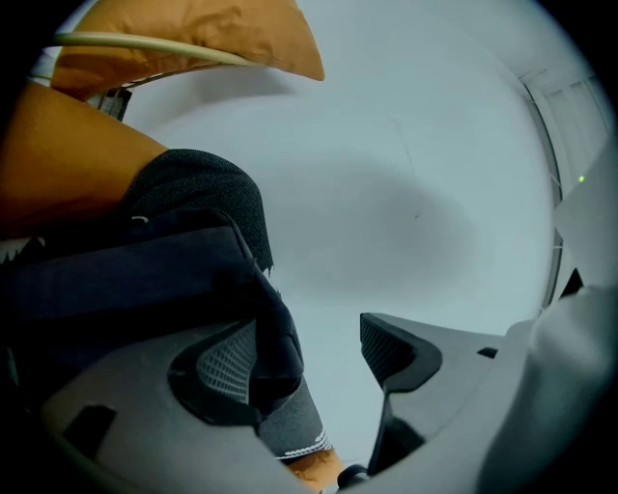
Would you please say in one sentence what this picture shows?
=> It shows an open grey gripper next to a dark navy fabric item, with a puffy orange item and a pale surface beyond.
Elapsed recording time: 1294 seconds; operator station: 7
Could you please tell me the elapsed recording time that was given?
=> 1294 seconds
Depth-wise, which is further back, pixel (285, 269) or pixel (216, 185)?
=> pixel (285, 269)
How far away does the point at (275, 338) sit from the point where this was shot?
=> 88 mm
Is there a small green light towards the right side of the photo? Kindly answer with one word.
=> Yes
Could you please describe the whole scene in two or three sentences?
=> Two grey gripper jaws with black textured pads reach in from the bottom of a round, wide-angle view, over a pale, smooth surface. On the left there is a dark navy fabric item next to something orange-brown and a dark grey knitted-looking cloth, with a puffy orange item above them. White surfaces and a small green light are visible on the right.
